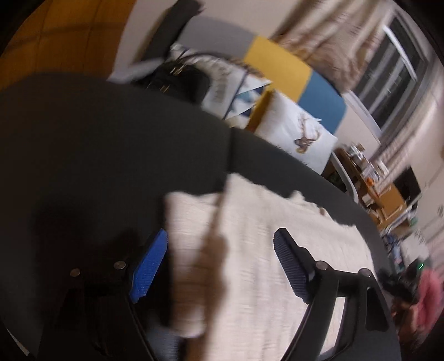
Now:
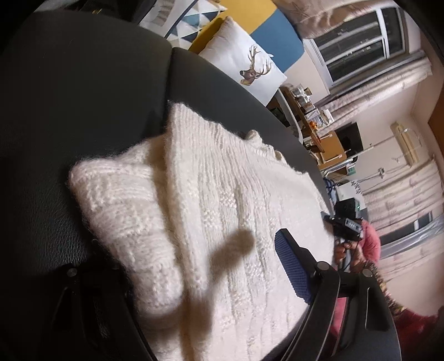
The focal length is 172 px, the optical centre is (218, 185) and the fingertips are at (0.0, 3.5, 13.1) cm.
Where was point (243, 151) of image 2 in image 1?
[280, 204]
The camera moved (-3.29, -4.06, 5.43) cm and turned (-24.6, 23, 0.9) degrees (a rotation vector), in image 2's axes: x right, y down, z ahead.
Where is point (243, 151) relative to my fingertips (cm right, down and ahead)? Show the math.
Match in image 1: (280, 204)
Lens distortion: too large to triangulate
Depth by eye ~ 17.3 cm
Right of the camera ~ 2.6 cm
Down from the camera ~ -3.6 cm
From the fingertips = (right, down, depth) - fingertips = (2.6, -3.6, 17.3) - (0.0, 3.5, 13.1) = (2.6, -7.1, 4.2) cm
Would the fingertips close on that exact spot? no
